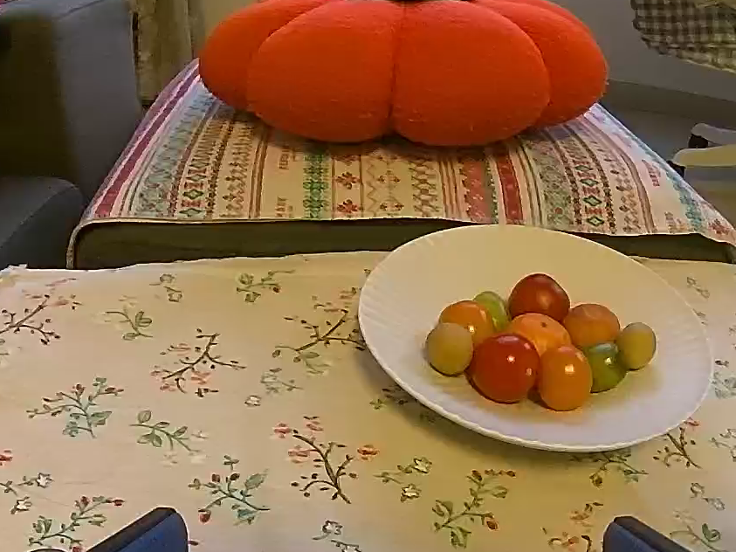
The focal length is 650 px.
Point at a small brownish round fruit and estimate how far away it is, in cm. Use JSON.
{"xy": [538, 293], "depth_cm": 39.4}
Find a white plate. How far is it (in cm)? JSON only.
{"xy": [441, 269], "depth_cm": 42.2}
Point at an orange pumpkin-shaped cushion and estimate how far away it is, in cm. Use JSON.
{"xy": [431, 64], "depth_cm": 43.8}
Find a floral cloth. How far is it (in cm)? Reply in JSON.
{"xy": [373, 544], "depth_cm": 29.5}
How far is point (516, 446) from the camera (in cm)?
34.1
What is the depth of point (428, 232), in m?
0.47
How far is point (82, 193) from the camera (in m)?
0.56
